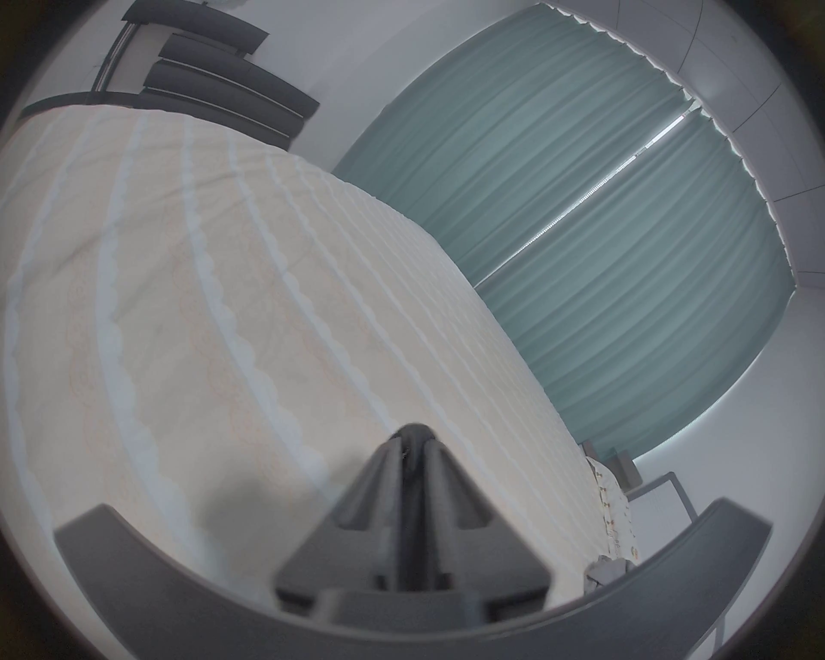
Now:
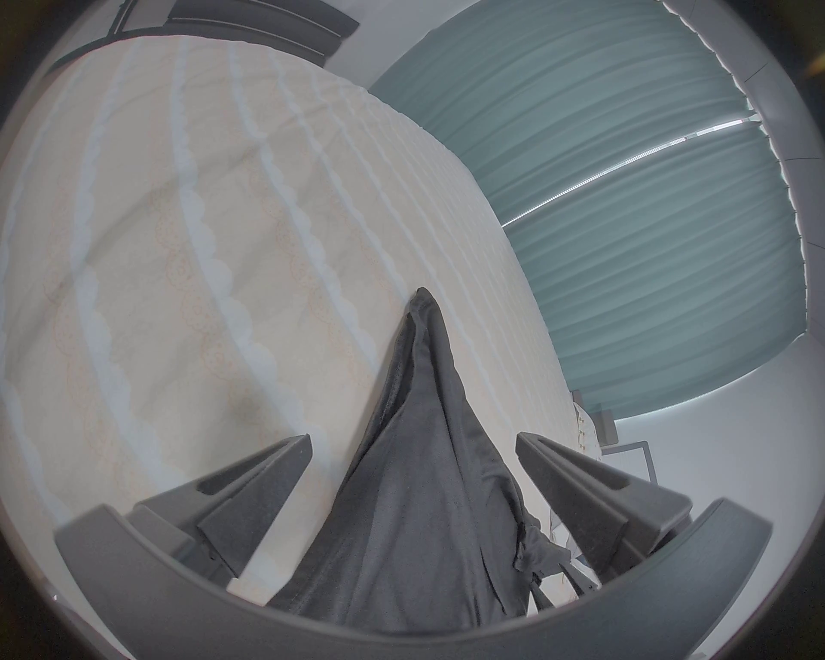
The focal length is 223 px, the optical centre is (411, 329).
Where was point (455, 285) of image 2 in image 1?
[409, 391]
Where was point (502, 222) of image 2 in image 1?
[473, 283]
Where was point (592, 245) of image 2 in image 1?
[571, 288]
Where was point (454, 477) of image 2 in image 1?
out of view
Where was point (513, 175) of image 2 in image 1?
[478, 234]
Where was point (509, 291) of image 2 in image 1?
[493, 364]
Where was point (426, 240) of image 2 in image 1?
[358, 332]
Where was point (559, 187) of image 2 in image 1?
[525, 237]
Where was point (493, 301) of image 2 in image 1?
[474, 389]
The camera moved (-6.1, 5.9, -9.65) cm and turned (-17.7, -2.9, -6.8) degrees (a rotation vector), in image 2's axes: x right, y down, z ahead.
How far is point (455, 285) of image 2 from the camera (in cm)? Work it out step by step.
In image 1: (409, 391)
Lens distortion: small
Without the rotation = (409, 391) rotated by (17.7, 2.9, 6.8) degrees = (417, 321)
Shift in x = 417 - 455 = -38 px
Pixels from centre = 417 - 411 = 6 px
Depth = (focal length * move right - pixels from centre * move ahead) / shift = (223 * (-6.1) - 6 * (-9.65)) / (-38) = (-1360.3 - (-57.9)) / (-38) = -1302.4 / (-38) = 34.3 cm
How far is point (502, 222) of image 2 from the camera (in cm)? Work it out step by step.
In image 1: (473, 283)
Lens distortion: too large to triangulate
Estimated depth: about 129.6 cm
